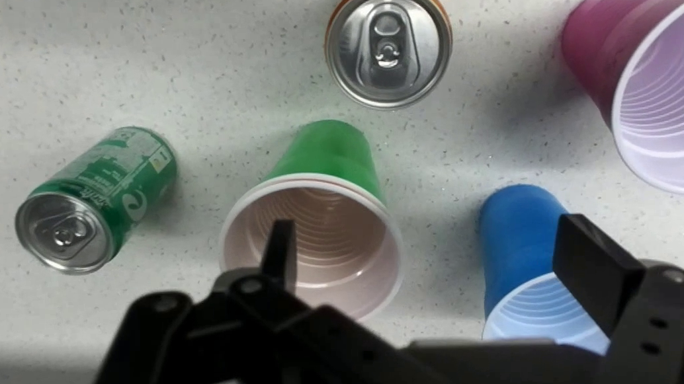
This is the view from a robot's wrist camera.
Question: In a left-right flipped copy of this picture, which side would the tapered green plastic cup at (338, 186) be on relative to the blue cup at (532, 308), left or right?
Answer: Right.

Question: Tapping the blue cup at (532, 308) on its right side as the camera sees it: will that move the blue cup at (532, 308) away from the tapered green plastic cup at (338, 186)?
Answer: No.

